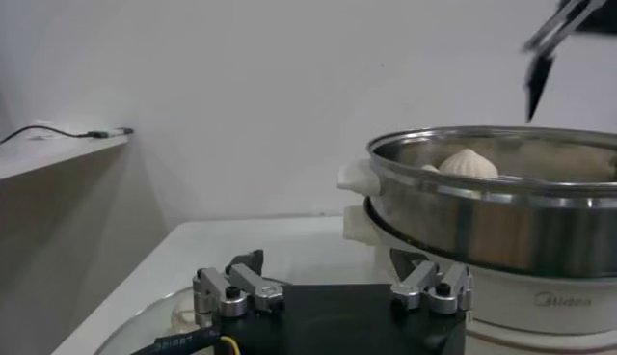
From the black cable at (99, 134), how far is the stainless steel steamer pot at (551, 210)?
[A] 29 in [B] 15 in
A
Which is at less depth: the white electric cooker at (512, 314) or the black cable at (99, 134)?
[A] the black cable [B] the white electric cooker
B
